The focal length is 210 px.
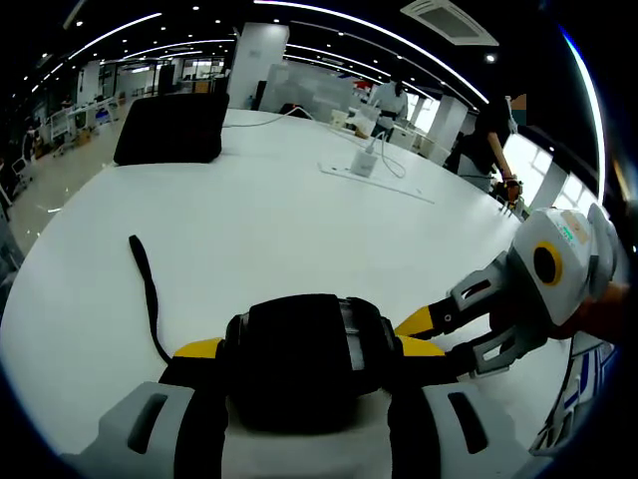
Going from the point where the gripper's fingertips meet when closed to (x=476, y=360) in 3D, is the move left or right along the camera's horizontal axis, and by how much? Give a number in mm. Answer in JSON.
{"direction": "right", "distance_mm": 111}

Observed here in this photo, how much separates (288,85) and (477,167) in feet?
4.19

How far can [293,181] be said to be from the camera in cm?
34.9

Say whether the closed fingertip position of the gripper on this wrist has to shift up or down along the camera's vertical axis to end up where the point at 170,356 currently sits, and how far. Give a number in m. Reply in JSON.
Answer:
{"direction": "down", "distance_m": 0.025}

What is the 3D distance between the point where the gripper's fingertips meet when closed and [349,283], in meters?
0.10

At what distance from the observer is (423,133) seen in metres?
4.91

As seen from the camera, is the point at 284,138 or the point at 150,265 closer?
the point at 150,265

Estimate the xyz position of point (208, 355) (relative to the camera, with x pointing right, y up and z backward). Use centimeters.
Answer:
(-4.7, -5.0, -7.6)

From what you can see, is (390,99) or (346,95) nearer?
(346,95)

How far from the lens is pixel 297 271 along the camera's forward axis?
20.8 centimetres

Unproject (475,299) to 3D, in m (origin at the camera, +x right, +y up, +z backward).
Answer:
(0.123, -0.043, -0.121)

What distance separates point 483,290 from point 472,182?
1.44 metres

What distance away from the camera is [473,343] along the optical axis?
0.11 meters

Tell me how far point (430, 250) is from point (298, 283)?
228mm

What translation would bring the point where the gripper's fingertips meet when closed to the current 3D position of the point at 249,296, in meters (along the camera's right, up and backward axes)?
(-0.059, 0.012, -0.059)

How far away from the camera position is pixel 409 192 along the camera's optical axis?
46.9cm

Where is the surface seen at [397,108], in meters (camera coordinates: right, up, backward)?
(1.122, 1.807, -2.241)

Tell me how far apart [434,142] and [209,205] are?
19.946ft

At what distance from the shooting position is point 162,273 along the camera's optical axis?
16.2 cm

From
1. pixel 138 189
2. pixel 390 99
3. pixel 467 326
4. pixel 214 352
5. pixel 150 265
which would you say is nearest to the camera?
pixel 214 352

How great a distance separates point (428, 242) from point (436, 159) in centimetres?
573.3

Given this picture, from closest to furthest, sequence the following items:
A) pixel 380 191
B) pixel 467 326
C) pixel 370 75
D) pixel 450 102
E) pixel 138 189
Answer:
pixel 467 326 → pixel 138 189 → pixel 380 191 → pixel 450 102 → pixel 370 75

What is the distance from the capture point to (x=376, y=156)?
414 mm

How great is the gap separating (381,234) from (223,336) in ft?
0.80

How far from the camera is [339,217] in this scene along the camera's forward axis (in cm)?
30.1

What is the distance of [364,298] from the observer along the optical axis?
20.3 cm

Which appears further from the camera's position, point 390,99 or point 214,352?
point 390,99
